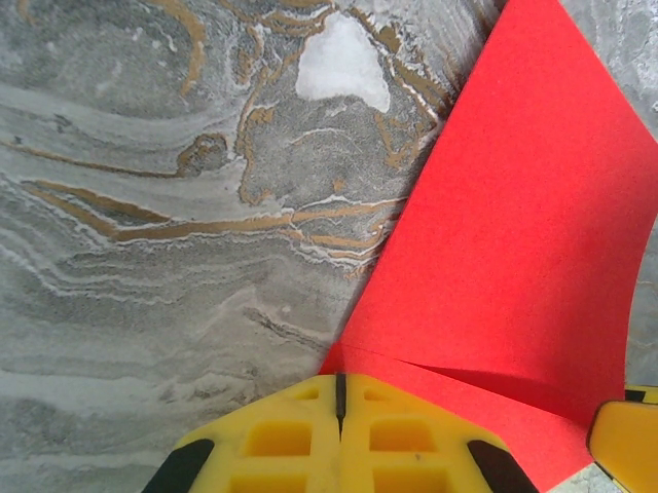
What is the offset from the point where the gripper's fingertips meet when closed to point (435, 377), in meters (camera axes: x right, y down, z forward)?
(0.025, -0.001, 0.011)

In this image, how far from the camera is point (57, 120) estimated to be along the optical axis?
6.4 cm

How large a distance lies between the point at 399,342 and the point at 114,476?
0.214ft

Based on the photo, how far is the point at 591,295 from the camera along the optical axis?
4.99 inches

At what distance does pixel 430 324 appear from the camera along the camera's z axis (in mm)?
100

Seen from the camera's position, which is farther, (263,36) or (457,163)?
(457,163)

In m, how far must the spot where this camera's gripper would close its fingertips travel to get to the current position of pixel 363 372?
0.008

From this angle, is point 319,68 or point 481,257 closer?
point 319,68

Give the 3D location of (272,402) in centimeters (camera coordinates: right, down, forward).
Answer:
(-1.2, 2.9, 7.6)

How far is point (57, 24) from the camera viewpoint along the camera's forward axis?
62mm

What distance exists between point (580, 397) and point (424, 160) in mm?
98

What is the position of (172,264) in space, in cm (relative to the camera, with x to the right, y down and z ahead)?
(-3.0, 0.3, 7.5)

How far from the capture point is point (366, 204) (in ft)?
0.29

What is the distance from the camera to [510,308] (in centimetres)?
11.1

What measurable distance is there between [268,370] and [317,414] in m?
0.02

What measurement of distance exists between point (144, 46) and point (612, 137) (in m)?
0.12

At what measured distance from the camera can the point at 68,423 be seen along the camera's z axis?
2.83 inches

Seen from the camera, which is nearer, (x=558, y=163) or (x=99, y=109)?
(x=99, y=109)

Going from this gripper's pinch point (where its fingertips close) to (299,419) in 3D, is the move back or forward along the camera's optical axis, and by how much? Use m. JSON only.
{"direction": "back", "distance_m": 0.022}

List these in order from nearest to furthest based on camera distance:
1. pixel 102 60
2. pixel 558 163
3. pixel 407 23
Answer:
1. pixel 102 60
2. pixel 407 23
3. pixel 558 163

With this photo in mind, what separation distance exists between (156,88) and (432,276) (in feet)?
0.23

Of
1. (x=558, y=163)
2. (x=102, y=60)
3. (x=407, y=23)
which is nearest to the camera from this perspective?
(x=102, y=60)

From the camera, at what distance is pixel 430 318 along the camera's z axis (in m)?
0.10

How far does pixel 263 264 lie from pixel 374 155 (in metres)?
0.03

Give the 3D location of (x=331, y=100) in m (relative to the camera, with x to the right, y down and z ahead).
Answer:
(-0.001, -0.030, 0.082)

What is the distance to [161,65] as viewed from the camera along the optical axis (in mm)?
68

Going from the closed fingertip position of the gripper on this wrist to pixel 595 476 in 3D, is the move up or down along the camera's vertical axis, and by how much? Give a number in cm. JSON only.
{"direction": "down", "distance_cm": 5.1}
